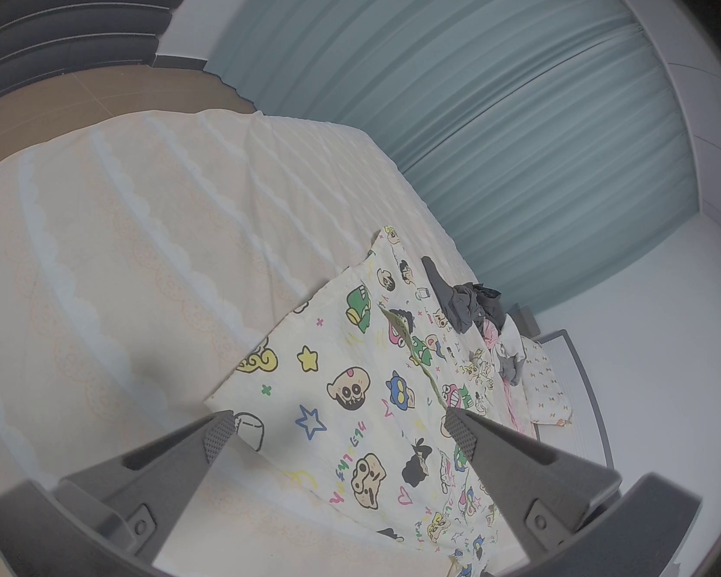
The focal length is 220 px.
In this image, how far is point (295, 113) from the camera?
125.5 cm

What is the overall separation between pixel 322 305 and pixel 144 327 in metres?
0.150

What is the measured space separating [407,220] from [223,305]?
2.026ft

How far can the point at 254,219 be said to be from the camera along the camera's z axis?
213mm

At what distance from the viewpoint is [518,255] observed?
5.064 feet

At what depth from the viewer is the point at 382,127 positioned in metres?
1.242

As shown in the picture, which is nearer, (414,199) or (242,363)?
(242,363)

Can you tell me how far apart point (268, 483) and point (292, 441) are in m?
0.032

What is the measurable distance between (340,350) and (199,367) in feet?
0.394

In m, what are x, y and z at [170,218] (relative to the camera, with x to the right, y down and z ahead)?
(-0.150, -0.059, 0.139)

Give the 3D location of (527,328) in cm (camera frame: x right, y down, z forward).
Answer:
(138.7, 31.1, 161.7)

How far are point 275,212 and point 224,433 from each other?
230 mm

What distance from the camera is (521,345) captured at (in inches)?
30.48

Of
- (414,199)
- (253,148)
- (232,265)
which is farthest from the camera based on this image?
(414,199)

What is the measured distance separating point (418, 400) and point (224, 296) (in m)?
0.257

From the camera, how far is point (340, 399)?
6.89 inches

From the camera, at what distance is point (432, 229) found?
939 mm

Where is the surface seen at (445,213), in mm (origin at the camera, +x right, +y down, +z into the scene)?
(589, -522, 1488)

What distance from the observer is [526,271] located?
62.96 inches

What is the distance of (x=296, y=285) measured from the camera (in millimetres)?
214

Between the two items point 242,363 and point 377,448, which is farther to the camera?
point 377,448

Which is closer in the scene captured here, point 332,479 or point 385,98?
point 332,479

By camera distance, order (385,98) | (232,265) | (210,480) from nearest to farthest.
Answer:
(210,480)
(232,265)
(385,98)
